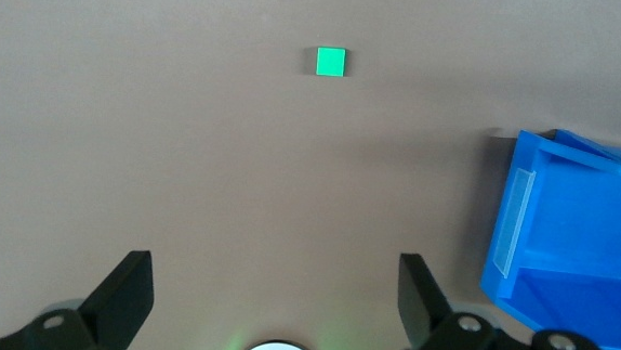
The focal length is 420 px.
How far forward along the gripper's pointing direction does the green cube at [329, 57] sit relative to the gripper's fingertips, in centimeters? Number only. 40.1
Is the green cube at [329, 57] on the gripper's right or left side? right
